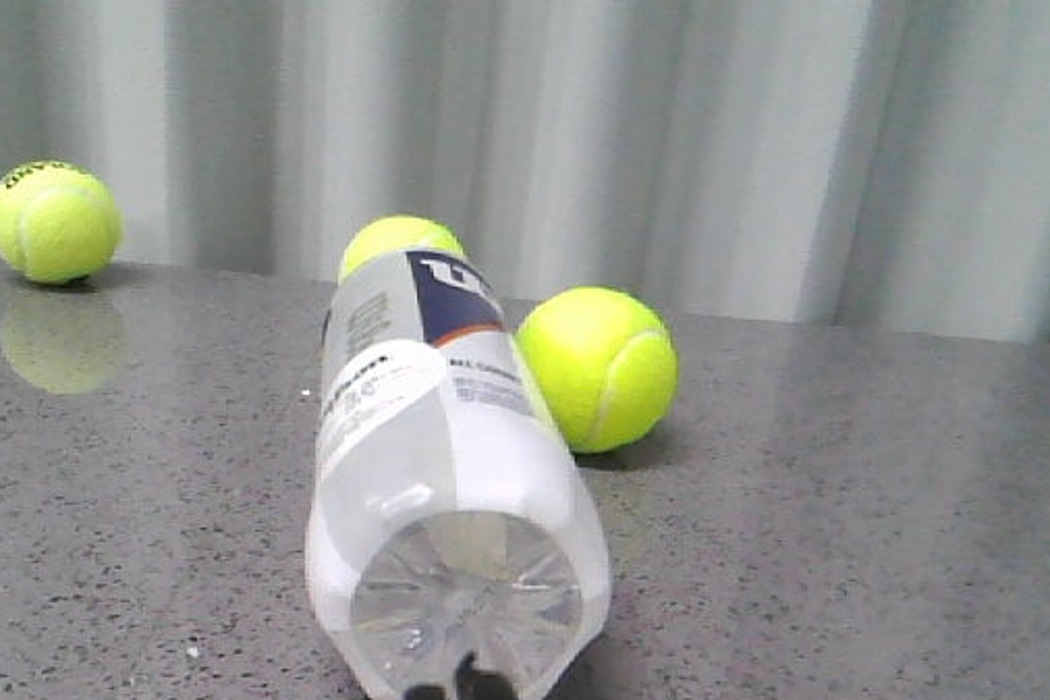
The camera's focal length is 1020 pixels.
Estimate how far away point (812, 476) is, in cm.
41.0
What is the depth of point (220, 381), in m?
0.454
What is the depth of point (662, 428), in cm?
44.6
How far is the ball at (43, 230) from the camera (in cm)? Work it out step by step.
Real size: about 6.6 cm
Edges: (9, 265), (96, 178)
Apparent size = sqrt((96 - 9)^2 + (265 - 178)^2) = 123 px
Depth = focal length * real size / apparent size = 1020 * 6.6 / 123 = 54.7 cm
